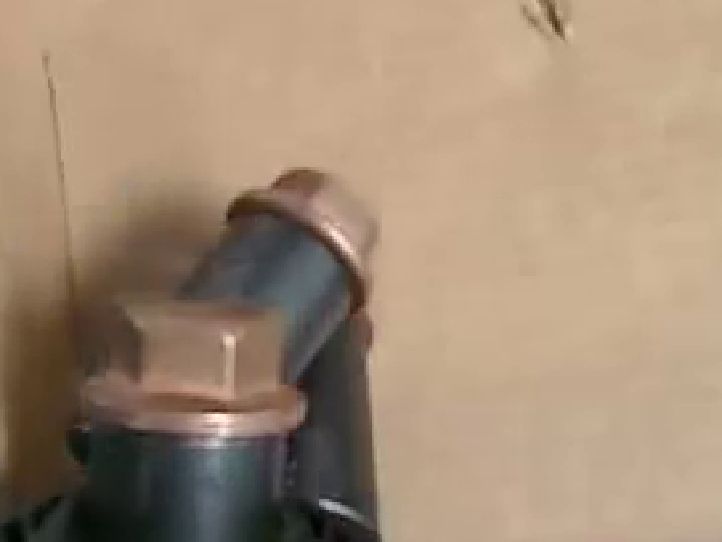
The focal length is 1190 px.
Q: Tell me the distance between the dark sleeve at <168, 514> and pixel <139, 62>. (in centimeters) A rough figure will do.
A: 10
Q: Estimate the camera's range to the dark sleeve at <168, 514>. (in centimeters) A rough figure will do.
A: 11
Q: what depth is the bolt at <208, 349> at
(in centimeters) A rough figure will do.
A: 11
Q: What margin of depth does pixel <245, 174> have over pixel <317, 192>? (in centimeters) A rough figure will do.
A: 4
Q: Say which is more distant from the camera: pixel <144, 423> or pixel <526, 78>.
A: pixel <526, 78>
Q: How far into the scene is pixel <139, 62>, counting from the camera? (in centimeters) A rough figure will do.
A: 19
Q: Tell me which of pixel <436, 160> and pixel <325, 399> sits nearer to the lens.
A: pixel <325, 399>
